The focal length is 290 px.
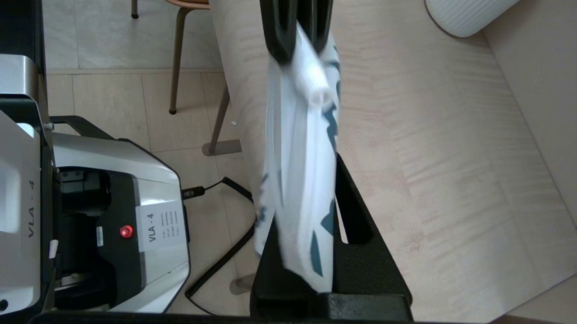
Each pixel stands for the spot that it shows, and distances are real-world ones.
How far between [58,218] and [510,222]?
53.6 cm

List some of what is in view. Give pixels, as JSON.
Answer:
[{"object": "bag", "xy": [297, 180]}, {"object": "ribbed white mug", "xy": [464, 13]}]

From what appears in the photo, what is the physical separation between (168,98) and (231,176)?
35.7 cm

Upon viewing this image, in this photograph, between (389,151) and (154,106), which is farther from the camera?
(154,106)

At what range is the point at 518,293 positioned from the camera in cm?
28.8

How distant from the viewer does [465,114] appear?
1.132 ft

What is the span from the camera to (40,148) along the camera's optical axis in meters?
0.336

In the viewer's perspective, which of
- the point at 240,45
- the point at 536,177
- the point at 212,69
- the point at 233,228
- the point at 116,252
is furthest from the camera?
the point at 212,69

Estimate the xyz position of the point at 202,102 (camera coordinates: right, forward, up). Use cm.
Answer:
(-32.5, 106.0, 21.8)

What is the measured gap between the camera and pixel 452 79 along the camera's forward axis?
357 mm

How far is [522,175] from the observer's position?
34.7 cm

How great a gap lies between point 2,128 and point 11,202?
70 millimetres

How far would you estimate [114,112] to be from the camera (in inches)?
37.55

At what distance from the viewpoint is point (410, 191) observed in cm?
28.1

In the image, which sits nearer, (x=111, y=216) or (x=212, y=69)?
(x=111, y=216)

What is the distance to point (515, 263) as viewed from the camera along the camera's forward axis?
0.299 meters

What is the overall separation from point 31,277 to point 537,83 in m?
0.614

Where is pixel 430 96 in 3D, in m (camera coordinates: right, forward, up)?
(0.160, 0.333, 0.075)
